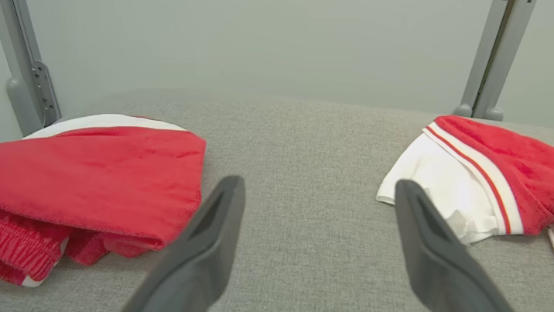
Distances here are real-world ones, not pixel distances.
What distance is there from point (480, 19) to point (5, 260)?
83.1 centimetres

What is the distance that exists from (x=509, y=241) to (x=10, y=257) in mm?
323

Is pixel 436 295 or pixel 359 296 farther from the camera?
pixel 359 296

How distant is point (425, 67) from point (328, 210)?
0.625m

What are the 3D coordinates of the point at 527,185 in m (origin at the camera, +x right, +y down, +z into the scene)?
(0.189, 0.022, 0.268)

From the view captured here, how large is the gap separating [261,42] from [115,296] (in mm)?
681

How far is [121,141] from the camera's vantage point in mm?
289

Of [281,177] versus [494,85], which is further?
[494,85]

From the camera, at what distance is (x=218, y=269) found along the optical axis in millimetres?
82

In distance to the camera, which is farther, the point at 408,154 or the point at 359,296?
the point at 408,154

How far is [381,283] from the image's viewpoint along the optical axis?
0.768 feet

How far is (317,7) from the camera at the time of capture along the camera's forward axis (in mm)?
768

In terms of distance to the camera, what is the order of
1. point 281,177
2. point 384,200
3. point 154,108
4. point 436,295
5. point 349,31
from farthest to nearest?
point 349,31 → point 154,108 → point 281,177 → point 384,200 → point 436,295

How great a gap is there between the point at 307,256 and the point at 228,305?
61 mm

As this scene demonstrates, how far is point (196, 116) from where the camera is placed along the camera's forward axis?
42.9 cm

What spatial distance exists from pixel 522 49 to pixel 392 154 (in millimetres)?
589

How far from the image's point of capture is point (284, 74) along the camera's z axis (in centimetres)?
85.0

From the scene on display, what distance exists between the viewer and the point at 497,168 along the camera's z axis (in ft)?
0.972

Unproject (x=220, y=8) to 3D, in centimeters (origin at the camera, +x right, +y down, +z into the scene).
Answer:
(-11.4, -30.5, 79.7)

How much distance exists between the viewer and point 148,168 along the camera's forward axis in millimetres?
276

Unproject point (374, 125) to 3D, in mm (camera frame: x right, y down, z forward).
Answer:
(111, -36, 425)

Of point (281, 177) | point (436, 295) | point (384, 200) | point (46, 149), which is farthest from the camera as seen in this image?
point (281, 177)

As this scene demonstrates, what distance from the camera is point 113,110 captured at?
0.456 meters
